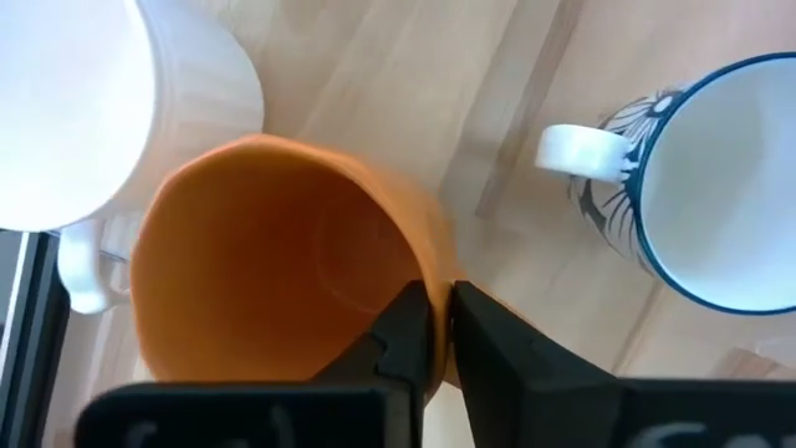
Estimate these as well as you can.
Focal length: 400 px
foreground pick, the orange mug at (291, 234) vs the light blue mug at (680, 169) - the light blue mug
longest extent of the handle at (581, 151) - 3.0 cm
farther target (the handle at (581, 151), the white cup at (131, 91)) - the handle
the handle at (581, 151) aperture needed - 1.6 cm
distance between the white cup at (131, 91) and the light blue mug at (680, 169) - 16.8 cm
